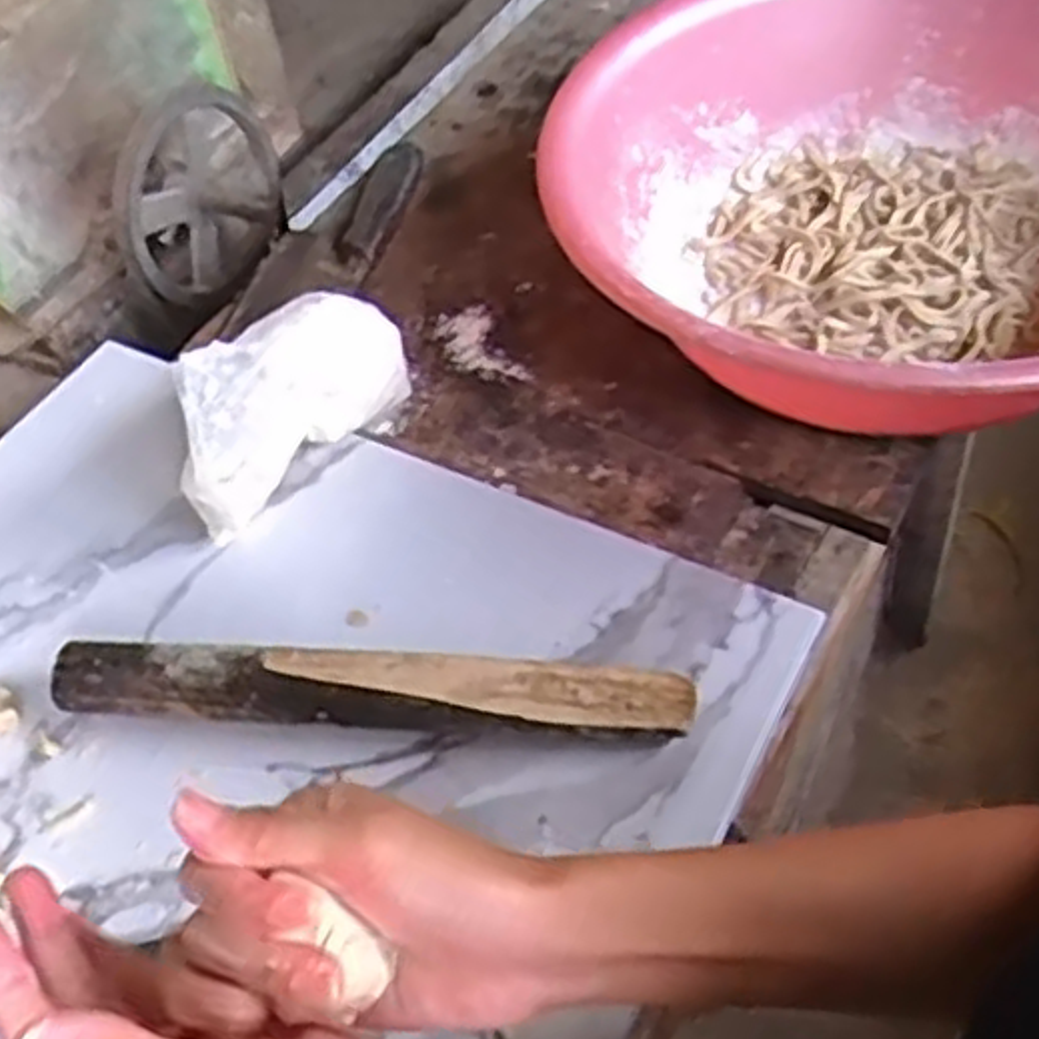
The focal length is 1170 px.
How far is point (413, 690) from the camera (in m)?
0.55
